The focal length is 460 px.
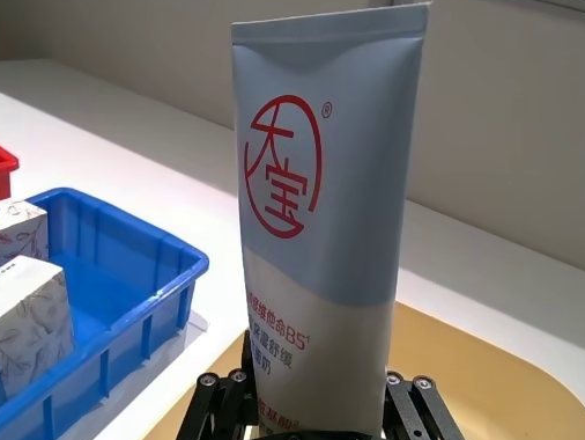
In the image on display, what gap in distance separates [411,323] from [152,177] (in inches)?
17.22

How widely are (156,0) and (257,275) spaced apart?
919mm

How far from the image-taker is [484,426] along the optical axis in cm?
38.4

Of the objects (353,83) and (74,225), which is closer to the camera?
(353,83)

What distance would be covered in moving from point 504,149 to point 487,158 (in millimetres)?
28

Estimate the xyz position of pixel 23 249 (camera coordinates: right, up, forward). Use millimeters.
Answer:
(-203, -22, 337)

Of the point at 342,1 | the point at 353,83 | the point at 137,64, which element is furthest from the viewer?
the point at 137,64

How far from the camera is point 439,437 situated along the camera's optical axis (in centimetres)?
13.1

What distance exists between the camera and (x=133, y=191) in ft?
2.02

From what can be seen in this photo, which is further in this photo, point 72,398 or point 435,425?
point 72,398

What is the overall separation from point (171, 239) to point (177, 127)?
0.50 m

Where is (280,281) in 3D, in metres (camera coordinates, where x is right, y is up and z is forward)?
(-0.003, -0.016, 0.121)

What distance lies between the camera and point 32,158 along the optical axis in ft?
2.06

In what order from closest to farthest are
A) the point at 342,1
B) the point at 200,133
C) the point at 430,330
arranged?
the point at 430,330 → the point at 342,1 → the point at 200,133

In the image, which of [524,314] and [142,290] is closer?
[142,290]

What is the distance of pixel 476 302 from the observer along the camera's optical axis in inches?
22.74

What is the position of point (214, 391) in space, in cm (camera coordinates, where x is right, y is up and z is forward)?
(-2.5, -5.5, 14.5)

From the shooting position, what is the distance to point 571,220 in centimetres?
72.4

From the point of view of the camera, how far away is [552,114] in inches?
27.00

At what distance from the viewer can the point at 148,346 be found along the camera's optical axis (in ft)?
1.19

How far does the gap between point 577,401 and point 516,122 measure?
0.49 meters

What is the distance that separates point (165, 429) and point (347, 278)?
0.19m

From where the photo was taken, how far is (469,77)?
2.343 ft
